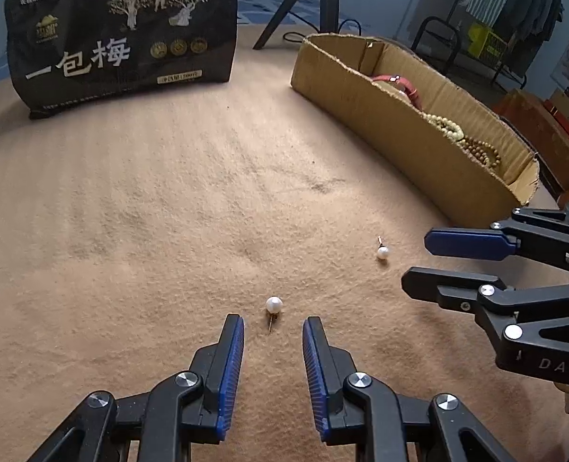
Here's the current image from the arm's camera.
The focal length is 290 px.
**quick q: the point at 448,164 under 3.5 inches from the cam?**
no

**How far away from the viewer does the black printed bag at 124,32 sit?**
The camera is 194 millimeters from the black printed bag at 124,32.

